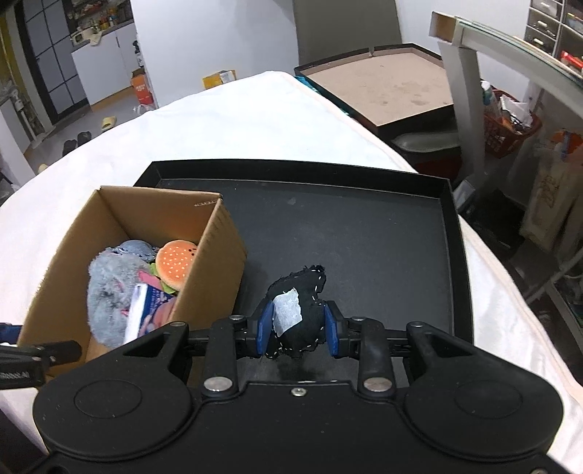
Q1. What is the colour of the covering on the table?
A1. White

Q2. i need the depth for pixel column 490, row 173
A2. 49.8 centimetres

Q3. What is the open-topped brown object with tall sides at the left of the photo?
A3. It is a cardboard box.

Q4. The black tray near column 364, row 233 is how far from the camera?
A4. 27.8 centimetres

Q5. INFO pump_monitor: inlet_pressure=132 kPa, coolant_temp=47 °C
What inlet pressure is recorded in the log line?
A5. 132 kPa

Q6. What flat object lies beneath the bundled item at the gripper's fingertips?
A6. A shallow rectangular tray

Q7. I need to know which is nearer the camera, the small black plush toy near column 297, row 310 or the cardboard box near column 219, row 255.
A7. the small black plush toy

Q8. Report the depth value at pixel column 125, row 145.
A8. 46.0 centimetres

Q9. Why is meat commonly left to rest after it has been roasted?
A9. Resting allows the meat to retain more of its juices when it is carved.

